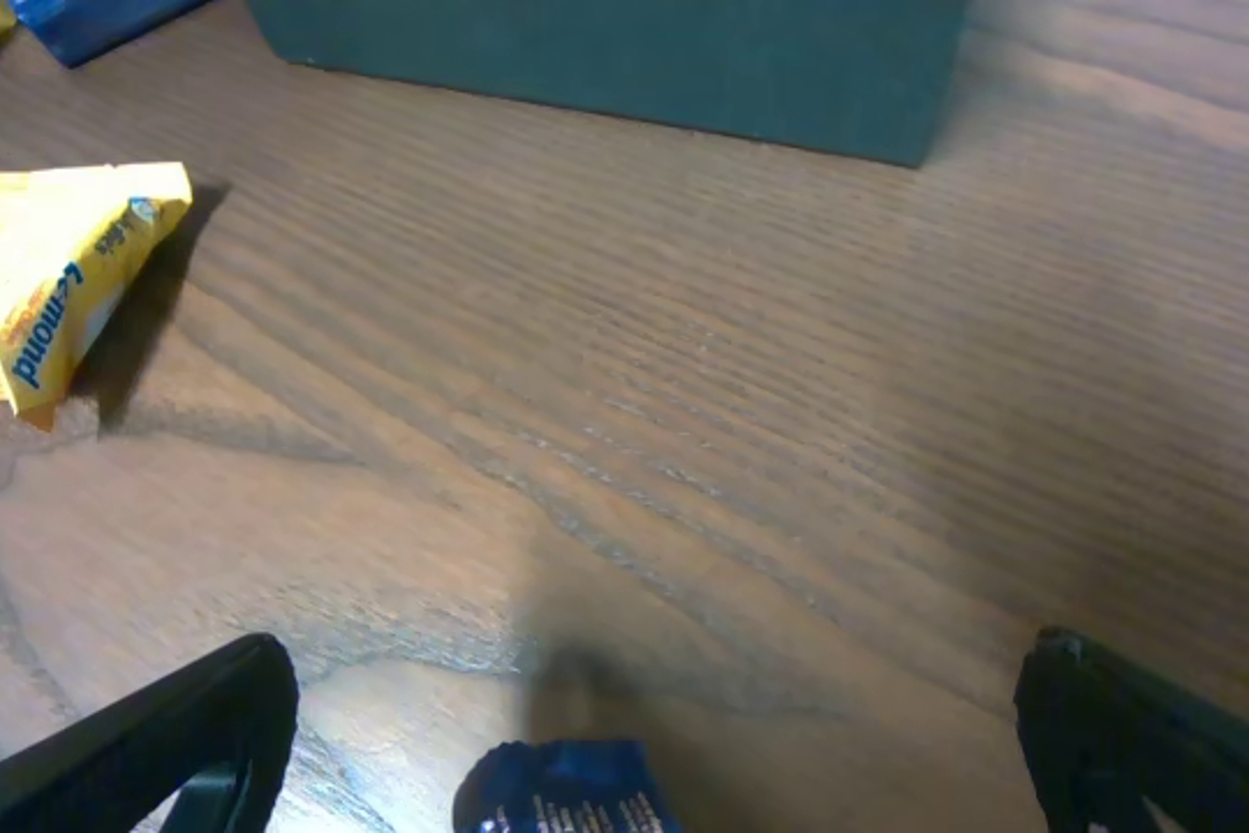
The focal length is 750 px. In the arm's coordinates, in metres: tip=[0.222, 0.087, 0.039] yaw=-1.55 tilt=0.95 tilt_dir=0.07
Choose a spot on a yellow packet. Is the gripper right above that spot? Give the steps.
Yellow packet: at (38, 241)
Going straight down, the gripper lands at: (668, 736)
Gap right in the image: about -0.147 m
Gap up in the image: about 0.104 m
Image right, in the arm's axes = (cos(yaw), sin(yaw)) = (cos(-1.55), sin(-1.55)) = (0.021, -1.000)
Image up, in the arm's axes = (-sin(yaw), cos(yaw)) = (1.000, 0.021)
Move = gap right * image right + gap up * image up = -0.147 * (0.021, -1.000) + 0.104 * (1.000, 0.021) = (0.101, 0.149) m
Goal = tip + move = (0.222, 0.087) + (0.101, 0.149) = (0.323, 0.236) m
Distance to move = sqrt(0.101^2 + 0.149^2) = 0.180 m
Lined up (within 0.02 m)? 0.180 >= 0.02, so no
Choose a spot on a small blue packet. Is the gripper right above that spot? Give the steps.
Small blue packet: at (567, 785)
Going straight down, the gripper lands at: (668, 736)
Gap right in the image: about -0.015 m
Gap up in the image: about -0.010 m
Image right, in the arm's axes = (cos(yaw), sin(yaw)) = (cos(-1.55), sin(-1.55)) = (0.021, -1.000)
Image up, in the arm's axes = (-sin(yaw), cos(yaw)) = (1.000, 0.021)
Move = gap right * image right + gap up * image up = -0.015 * (0.021, -1.000) + (-0.010) * (1.000, 0.021) = (-0.010, 0.015) m
Goal = tip + move = (0.222, 0.087) + (-0.010, 0.015) = (0.212, 0.102) m
Distance to move = sqrt((-0.010)^2 + 0.015^2) = 0.018 m
Lined up (within 0.02 m)? 0.018 < 0.02, so yes
